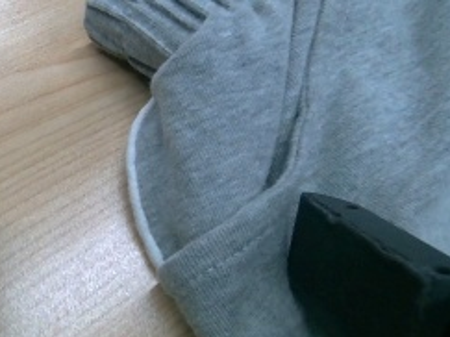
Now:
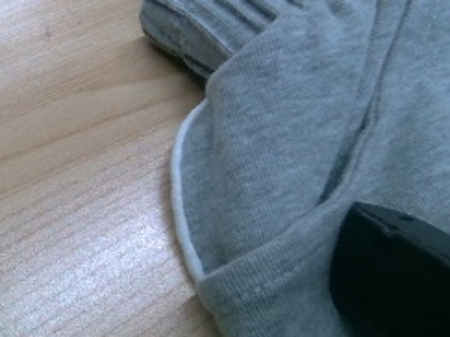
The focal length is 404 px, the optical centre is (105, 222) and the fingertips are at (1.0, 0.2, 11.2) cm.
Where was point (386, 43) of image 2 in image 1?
[306, 37]
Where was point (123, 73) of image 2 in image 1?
[58, 53]
